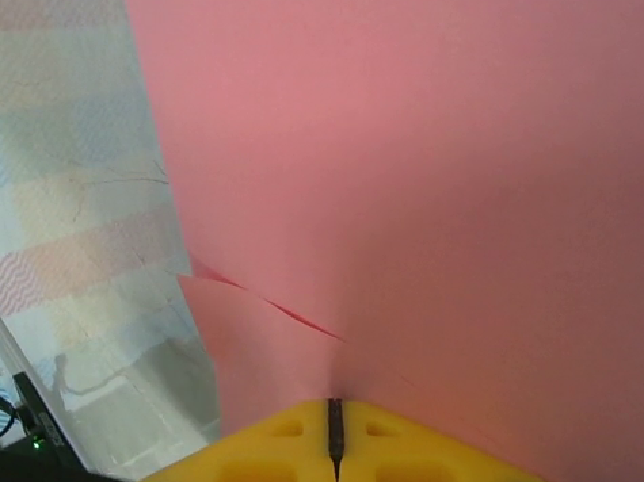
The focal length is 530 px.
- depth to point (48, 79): 6in
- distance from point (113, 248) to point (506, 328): 5in
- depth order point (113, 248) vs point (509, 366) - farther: Point (113, 248)
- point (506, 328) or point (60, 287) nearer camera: Point (506, 328)
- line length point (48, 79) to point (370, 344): 5in
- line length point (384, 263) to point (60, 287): 9in
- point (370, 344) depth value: 3in
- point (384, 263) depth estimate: 3in
